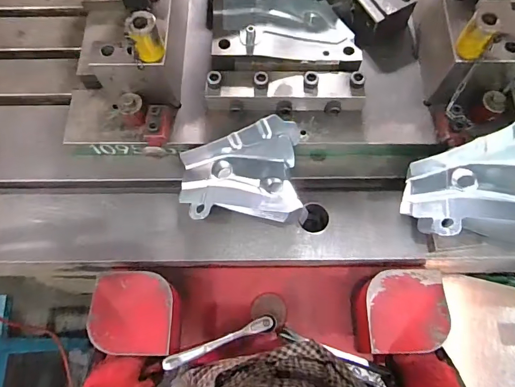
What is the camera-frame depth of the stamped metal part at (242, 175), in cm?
61.6
